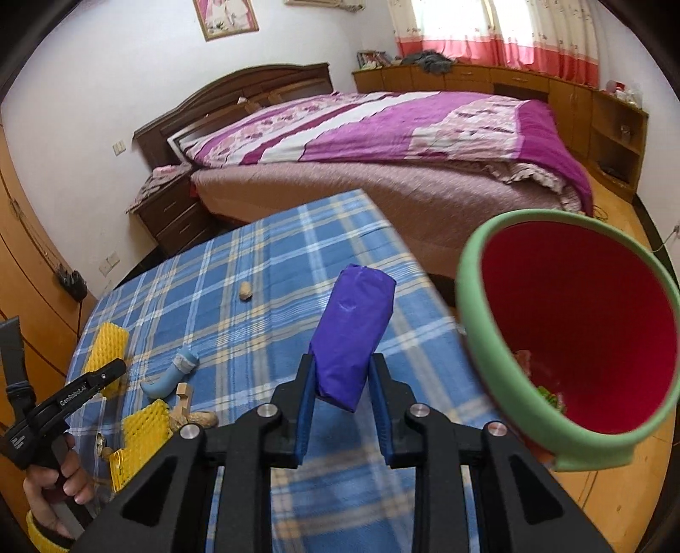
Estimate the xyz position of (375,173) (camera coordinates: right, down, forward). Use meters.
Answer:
(0.095, -0.332, 0.651)

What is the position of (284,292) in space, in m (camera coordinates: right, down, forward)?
(-0.055, -0.003, 0.248)

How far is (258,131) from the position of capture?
143.4 centimetres

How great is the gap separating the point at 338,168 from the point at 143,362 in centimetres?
71.7

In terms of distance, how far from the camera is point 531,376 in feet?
0.981

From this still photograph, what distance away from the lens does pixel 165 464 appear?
0.047 meters

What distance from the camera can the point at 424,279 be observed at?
220mm

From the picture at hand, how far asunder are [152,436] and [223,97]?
2307 mm

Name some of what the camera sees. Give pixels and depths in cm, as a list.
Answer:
- purple wrapper (352,332): 12.1 cm
- bed (382,141): 66.0 cm

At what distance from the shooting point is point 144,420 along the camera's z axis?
0.533ft

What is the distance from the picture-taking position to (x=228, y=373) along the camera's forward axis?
199 millimetres

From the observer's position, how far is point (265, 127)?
4.811 ft

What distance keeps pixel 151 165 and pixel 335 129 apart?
143.6 cm

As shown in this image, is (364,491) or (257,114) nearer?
(364,491)

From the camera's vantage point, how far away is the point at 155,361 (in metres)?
0.226

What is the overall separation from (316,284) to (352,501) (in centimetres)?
18.5

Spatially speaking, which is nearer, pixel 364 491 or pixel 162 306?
pixel 364 491

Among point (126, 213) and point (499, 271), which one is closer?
point (499, 271)
